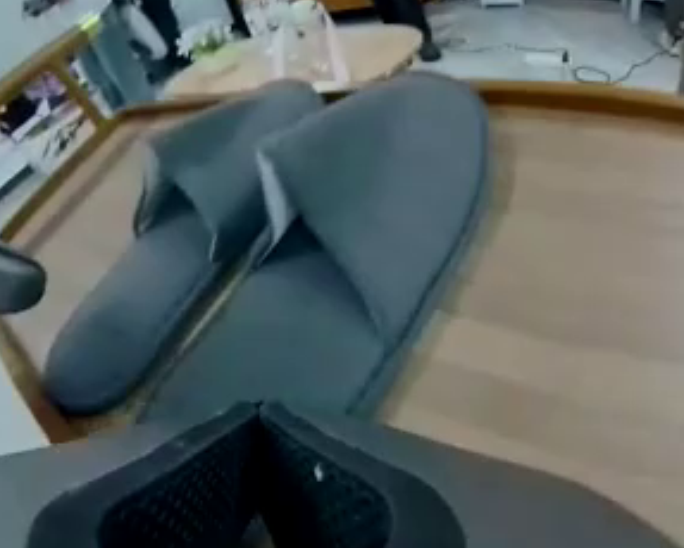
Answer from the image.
**Question:** In this image, which is closer: point (415, 341) or point (525, 189)?
**Answer:** Point (415, 341)

**Question:** Let me know the depth of point (89, 415). [inches]
**Answer:** 6.0 in

**Question:** Kindly provide the distance between point (134, 72) and point (439, 356). [inches]
**Answer:** 94.2 in

**Question:** How much is the distance from point (89, 415) to point (415, 341), in inches?
**Answer:** 6.4 in

